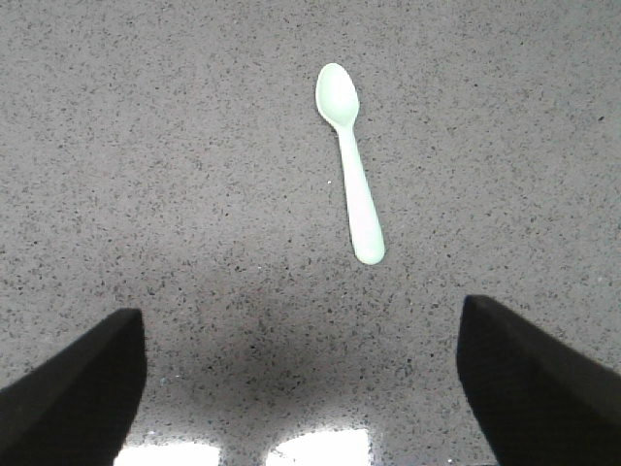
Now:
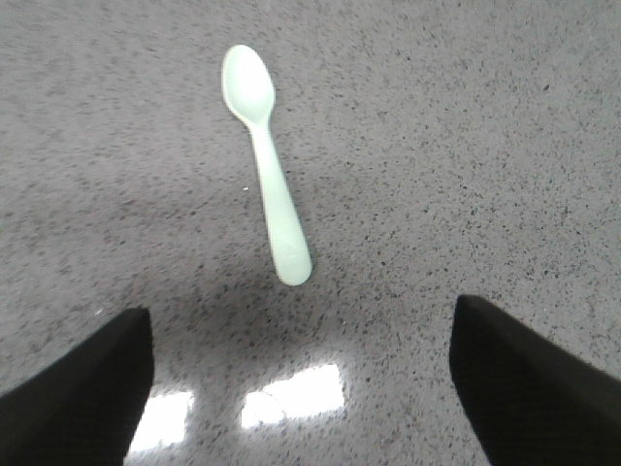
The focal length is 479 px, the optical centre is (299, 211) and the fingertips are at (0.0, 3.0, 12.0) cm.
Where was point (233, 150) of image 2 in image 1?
[321, 148]
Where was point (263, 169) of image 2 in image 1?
[346, 165]
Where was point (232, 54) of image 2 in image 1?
[325, 70]
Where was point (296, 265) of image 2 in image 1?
[372, 248]
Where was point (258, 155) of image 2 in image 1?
[343, 154]
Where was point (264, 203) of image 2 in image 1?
[346, 193]
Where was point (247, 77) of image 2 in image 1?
[337, 88]
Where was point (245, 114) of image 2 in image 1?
[334, 118]
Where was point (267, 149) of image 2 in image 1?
[351, 148]
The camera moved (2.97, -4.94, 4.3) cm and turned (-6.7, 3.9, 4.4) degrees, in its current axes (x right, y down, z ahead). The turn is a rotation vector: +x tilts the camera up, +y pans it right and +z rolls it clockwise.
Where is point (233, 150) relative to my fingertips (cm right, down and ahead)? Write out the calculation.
In image 1: (321, 148)
Lens distortion: small
Without the rotation = (321, 148) rotated by (6.7, -3.9, -4.4) degrees = (281, 90)
Parallax in y = 90 - 150 = -60 px
Pixels from centre = 90 - 211 = -121 px
Depth = (focal length * move down - pixels from centre * move ahead) / parallax = (479 * (-4.94) - (-121) * 4.3) / (-60) = (-2366.26 - (-520.3)) / (-60) = -1845.96 / (-60) = 30.8 cm
Right of the camera = (x - centre x) * depth / focal length = (233 - 299) * 30.8 / 479 = -4.2 cm
Down from the camera = (y - centre y) * depth / focal length = (150 - 211) * 30.8 / 479 = -3.9 cm
From the fingertips = (right, down, depth) - fingertips = (-4.2, -3.9, 30.8) - (0.0, 3.0, 12.0) = (-4.2, -6.9, 18.8) cm
Is that point where the fingertips would close? no
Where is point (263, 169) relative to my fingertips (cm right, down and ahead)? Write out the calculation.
In image 1: (346, 165)
Lens distortion: small
Without the rotation = (346, 165) rotated by (6.7, -3.9, -4.4) degrees = (308, 106)
Parallax in y = 106 - 169 = -63 px
Pixels from centre = 106 - 211 = -105 px
Depth = (focal length * move down - pixels from centre * move ahead) / parallax = (479 * (-4.94) - (-105) * 4.3) / (-63) = (-2366.26 - (-451.5)) / (-63) = -1914.76 / (-63) = 30.4 cm
Right of the camera = (x - centre x) * depth / focal length = (263 - 299) * 30.4 / 479 = -2.3 cm
Down from the camera = (y - centre y) * depth / focal length = (169 - 211) * 30.4 / 479 = -2.7 cm
From the fingertips = (right, down, depth) - fingertips = (-2.3, -2.7, 30.4) - (0.0, 3.0, 12.0) = (-2.3, -5.7, 18.4) cm
Is that point where the fingertips would close? no
